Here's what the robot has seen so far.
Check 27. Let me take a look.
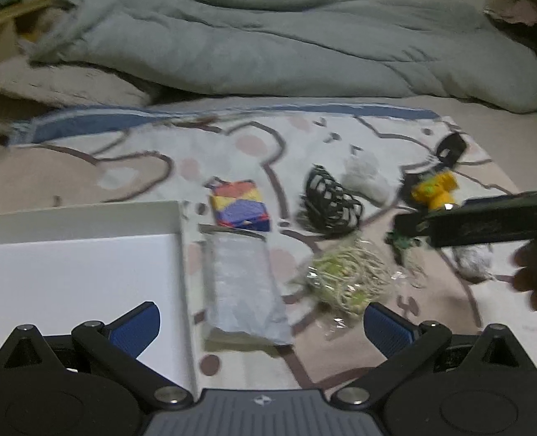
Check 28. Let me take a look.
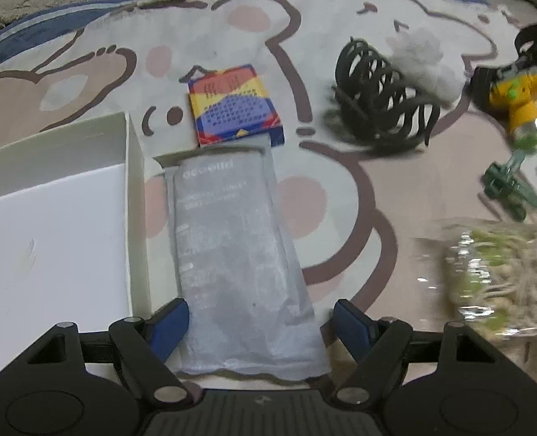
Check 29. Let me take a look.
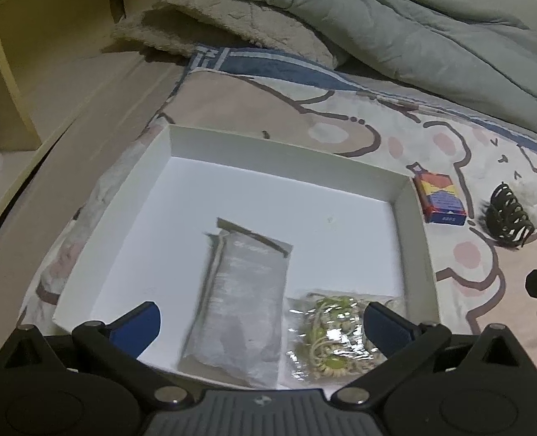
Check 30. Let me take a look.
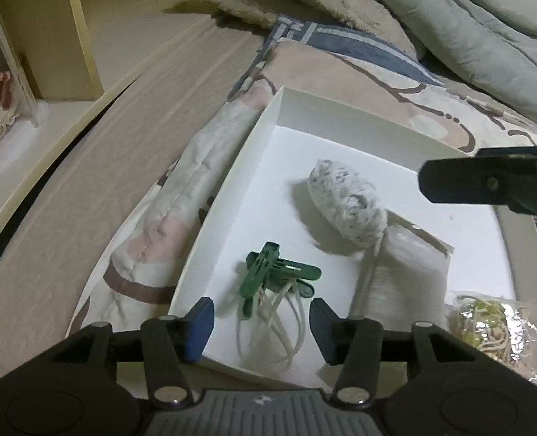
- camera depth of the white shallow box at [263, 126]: 11 inches
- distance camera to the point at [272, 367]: 7 inches
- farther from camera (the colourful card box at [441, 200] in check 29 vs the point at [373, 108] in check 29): the point at [373, 108] in check 29
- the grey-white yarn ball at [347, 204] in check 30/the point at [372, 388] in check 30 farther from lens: the grey-white yarn ball at [347, 204] in check 30
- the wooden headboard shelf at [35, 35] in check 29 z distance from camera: 19 inches
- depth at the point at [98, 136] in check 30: 13 inches
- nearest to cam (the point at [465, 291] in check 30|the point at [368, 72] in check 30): the point at [465, 291] in check 30
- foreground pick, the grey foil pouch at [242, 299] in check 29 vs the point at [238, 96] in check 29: the grey foil pouch at [242, 299] in check 29
